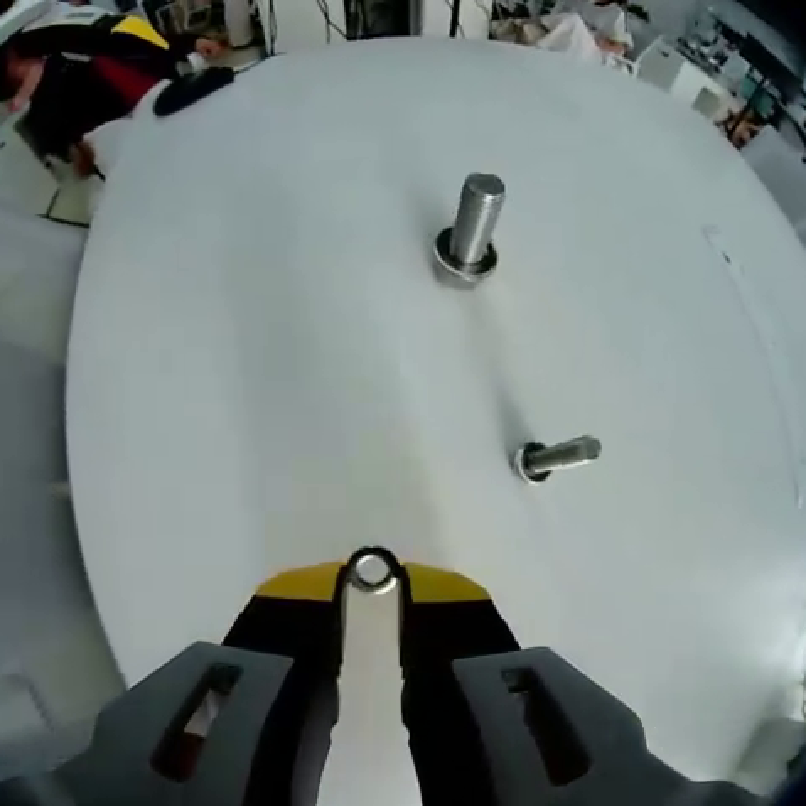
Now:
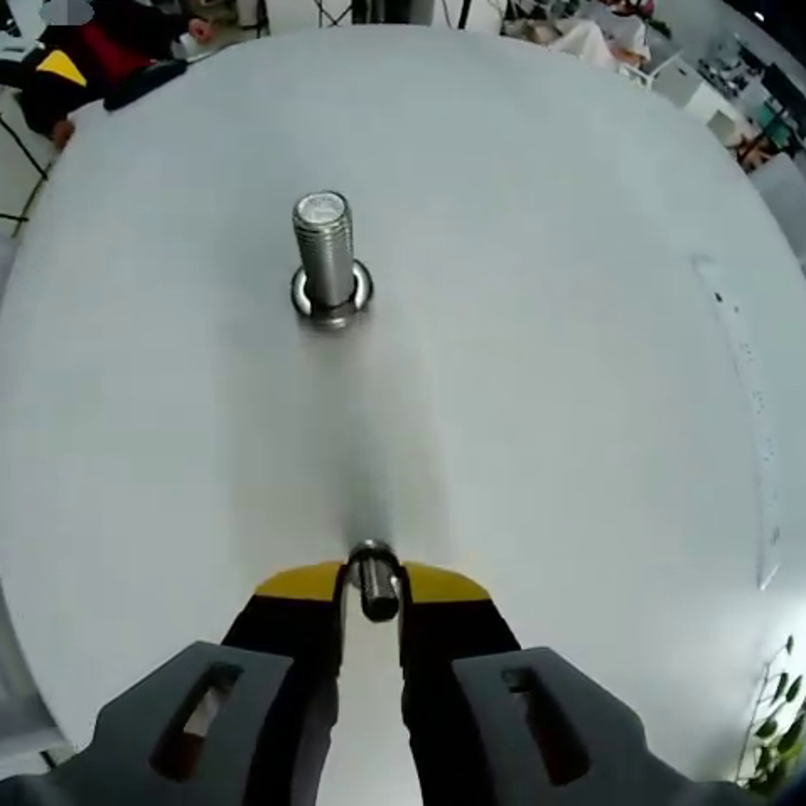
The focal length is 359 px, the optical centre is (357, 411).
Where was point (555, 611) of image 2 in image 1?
[654, 497]
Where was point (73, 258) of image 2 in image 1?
[173, 237]
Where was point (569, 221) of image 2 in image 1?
[604, 203]
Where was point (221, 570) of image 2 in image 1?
[396, 491]
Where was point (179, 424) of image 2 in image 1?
[339, 363]
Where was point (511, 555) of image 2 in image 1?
[618, 449]
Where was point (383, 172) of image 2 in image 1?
[463, 167]
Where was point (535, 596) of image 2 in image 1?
[639, 484]
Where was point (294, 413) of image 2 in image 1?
[445, 346]
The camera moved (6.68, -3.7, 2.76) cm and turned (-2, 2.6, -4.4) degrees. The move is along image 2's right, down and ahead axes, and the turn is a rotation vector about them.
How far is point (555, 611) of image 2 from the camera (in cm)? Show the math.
Match in image 1: (654, 497)
Lens distortion: too large to triangulate
Depth by eye ~ 13.1 cm
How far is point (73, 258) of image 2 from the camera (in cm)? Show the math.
Match in image 1: (173, 237)
Lens distortion: too large to triangulate
Depth by eye ~ 17.5 cm
